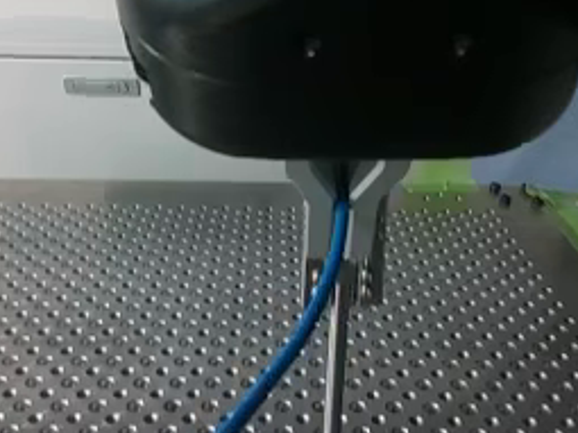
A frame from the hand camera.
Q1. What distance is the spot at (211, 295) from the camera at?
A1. 47.7 centimeters

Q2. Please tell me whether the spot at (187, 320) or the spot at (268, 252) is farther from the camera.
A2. the spot at (268, 252)

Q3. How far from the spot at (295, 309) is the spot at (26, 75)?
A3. 80.4 centimeters

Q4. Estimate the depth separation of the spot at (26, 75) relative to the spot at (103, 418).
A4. 72.7 centimeters

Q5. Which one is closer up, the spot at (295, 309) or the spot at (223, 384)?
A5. the spot at (223, 384)

